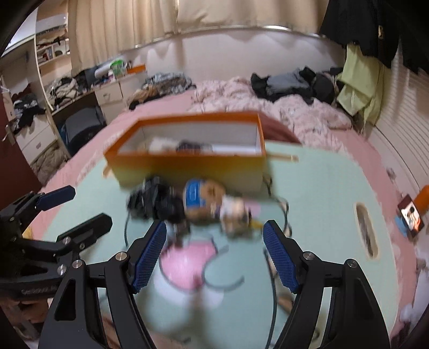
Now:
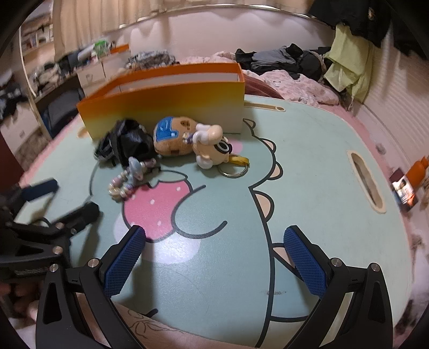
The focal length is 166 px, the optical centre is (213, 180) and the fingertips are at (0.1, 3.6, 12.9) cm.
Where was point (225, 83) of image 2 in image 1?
[247, 158]
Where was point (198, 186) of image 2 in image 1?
[223, 249]
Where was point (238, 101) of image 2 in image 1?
[258, 169]
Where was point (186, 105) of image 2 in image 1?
[211, 169]
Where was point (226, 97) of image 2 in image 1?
[248, 166]
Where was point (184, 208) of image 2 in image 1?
[211, 267]
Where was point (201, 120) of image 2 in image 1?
[224, 183]
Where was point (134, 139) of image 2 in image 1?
[168, 209]
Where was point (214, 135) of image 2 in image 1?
[238, 213]
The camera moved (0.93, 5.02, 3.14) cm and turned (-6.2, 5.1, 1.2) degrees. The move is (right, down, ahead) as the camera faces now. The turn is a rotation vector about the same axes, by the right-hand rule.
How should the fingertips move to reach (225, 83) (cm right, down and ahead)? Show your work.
Same point in image 1: (247, 158)
Lens distortion: too large to triangulate
Estimated depth ≈ 14.6 cm
Right of the camera ≈ 1.2 cm
Down from the camera ≈ -9.7 cm
Offset = (right, down, depth) − fingertips = (1.2, -9.7, 14.6) − (0.1, 3.6, 12.9) = (1.1, -13.3, 1.7) cm
Is that point where the fingertips would close? no
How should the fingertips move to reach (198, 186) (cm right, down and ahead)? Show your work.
Same point in image 1: (223, 249)
Lens distortion: too large to triangulate
Estimated depth ≈ 14.4 cm
Right of the camera = (x − centre x) × depth / focal length = (198 − 213) × 14.4 / 166 = -1.3 cm
Down from the camera = (y − centre y) × depth / focal length = (186 − 180) × 14.4 / 166 = 0.5 cm
Offset = (right, down, depth) − fingertips = (-1.3, 0.5, 14.4) − (0.1, 3.6, 12.9) = (-1.4, -3.1, 1.5) cm
Is that point where the fingertips would close? no
